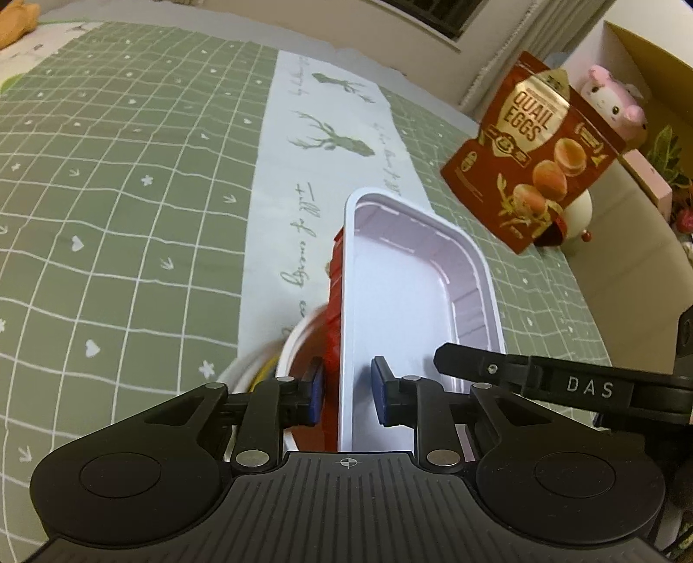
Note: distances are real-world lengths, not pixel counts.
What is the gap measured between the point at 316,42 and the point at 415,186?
766 millimetres

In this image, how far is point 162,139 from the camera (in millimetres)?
334

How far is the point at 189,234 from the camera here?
0.288m

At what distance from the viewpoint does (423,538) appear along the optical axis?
3.9cm

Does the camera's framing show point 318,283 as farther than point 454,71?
No

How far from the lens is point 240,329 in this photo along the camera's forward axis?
26.5 centimetres

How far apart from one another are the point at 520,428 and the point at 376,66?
1.223 meters

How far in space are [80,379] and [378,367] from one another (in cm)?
21.7

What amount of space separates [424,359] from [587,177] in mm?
582

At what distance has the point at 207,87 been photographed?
44.4cm

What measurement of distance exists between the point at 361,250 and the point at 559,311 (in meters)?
0.572

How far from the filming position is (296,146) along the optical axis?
0.451 meters

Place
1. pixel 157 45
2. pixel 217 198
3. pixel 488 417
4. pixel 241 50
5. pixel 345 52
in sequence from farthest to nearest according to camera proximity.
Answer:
pixel 345 52 > pixel 241 50 > pixel 157 45 > pixel 217 198 > pixel 488 417

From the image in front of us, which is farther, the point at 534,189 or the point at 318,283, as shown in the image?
the point at 534,189

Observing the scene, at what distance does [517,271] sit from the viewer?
57.3cm

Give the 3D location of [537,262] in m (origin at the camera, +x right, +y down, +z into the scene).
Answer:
(0.420, -0.053, 0.634)

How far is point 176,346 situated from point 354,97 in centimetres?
66.8

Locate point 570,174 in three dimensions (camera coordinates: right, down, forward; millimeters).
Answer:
(437, -219, 502)

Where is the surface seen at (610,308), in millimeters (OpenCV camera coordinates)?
(671, 58, 628)

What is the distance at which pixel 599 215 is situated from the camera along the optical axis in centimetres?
69.8

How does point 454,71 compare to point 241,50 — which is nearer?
point 241,50

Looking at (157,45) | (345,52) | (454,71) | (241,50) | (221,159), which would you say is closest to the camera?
(221,159)

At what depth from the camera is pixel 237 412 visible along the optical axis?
8.8 centimetres
